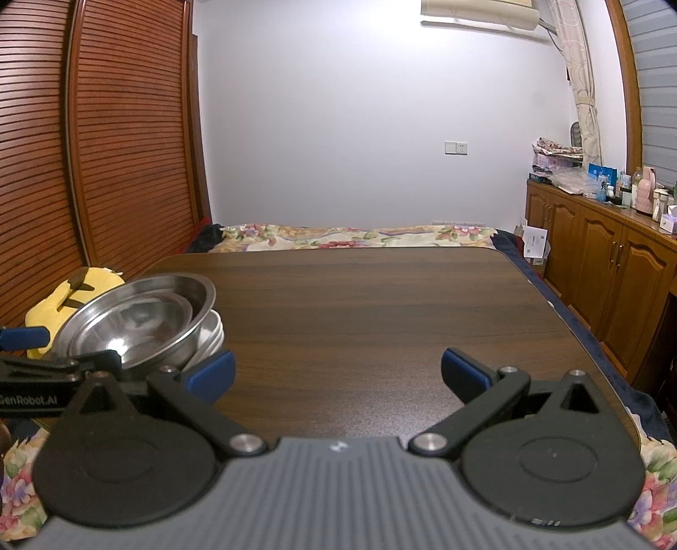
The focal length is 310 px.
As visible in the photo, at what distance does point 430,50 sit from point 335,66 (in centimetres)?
72.3

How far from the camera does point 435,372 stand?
267 mm

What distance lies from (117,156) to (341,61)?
1.747 m

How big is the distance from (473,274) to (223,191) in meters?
2.415

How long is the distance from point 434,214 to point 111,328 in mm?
2314

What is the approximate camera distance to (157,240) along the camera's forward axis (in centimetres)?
118.0

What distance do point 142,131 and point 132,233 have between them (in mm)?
425

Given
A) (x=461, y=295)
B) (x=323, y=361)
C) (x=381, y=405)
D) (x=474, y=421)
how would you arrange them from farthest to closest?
(x=461, y=295) > (x=323, y=361) > (x=381, y=405) > (x=474, y=421)

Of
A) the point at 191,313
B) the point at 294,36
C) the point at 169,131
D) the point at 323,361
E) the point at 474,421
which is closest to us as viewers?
the point at 474,421

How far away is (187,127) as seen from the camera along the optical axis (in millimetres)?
1278

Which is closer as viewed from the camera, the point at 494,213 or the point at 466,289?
the point at 466,289

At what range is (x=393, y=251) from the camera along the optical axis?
0.563m

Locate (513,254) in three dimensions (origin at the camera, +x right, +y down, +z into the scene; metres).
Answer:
(0.784, -0.101, 1.262)

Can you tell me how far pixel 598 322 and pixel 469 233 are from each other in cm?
86.0

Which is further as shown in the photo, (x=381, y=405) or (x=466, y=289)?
(x=466, y=289)

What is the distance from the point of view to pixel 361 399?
0.245 metres

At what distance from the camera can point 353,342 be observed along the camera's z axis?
32.1 centimetres

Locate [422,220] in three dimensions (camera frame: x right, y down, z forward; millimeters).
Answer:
(627, -438, 2330)

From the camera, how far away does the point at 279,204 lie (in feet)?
7.941

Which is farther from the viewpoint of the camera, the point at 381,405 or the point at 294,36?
the point at 294,36

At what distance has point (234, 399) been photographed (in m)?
0.248

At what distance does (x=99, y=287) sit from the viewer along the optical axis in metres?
0.693

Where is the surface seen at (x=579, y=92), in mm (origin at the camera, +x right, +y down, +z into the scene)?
(1652, -1280, 1388)
